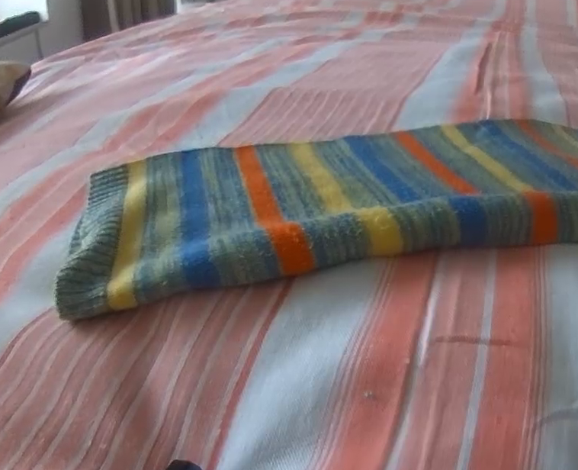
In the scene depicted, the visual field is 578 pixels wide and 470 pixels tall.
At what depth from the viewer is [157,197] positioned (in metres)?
0.188

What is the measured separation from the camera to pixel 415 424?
0.093 meters

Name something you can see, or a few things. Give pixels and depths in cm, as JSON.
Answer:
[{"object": "striped bedspread", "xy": [381, 410], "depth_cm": 9.8}]

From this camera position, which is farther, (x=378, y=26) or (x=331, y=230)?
(x=378, y=26)

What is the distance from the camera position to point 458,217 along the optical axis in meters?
0.144

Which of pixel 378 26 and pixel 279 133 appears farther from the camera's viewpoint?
pixel 378 26

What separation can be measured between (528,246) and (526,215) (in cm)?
1.1

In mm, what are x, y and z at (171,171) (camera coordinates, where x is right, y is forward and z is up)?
(-52, 205, 29)

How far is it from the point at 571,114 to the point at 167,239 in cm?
26.5

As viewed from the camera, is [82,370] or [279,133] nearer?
[82,370]

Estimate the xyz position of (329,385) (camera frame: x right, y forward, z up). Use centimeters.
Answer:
(0.9, 10.5, -3.5)

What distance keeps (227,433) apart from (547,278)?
4.12 inches

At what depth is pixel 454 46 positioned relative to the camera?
431mm

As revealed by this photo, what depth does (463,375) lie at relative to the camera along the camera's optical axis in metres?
0.102

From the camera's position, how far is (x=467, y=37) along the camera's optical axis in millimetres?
505

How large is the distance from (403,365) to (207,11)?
90.3 centimetres

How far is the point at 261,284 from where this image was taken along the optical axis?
0.140 m

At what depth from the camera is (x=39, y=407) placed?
0.109 metres
